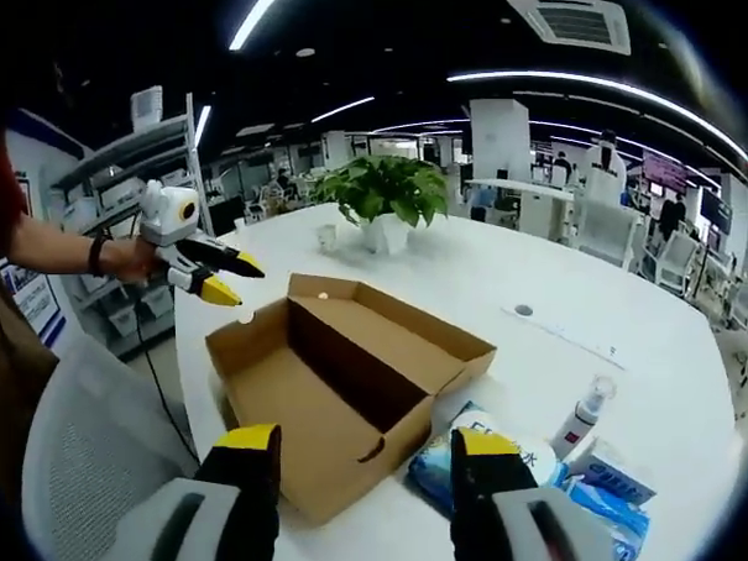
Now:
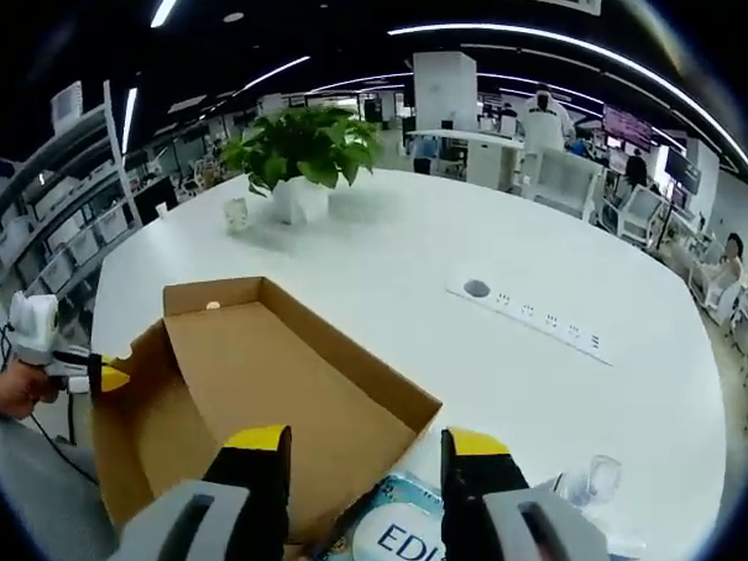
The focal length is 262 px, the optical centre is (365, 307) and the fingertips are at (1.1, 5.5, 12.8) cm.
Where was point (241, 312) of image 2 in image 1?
[343, 303]
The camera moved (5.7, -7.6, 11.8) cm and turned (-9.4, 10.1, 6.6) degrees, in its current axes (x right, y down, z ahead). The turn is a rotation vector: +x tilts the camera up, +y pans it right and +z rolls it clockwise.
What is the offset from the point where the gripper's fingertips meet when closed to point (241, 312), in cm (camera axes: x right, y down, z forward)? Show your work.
In image 1: (343, 303)
Lens distortion: too large to triangulate
Depth by eye ≈ 32.3 cm
Right of the camera ≈ -16.6 cm
Down from the camera ≈ 0.5 cm
From the fingertips = (right, down, depth) − fingertips = (-16.6, 0.5, 32.3) − (1.1, 5.5, 12.8) = (-17.7, -5.0, 19.5) cm
Would the fingertips close on that exact spot? no
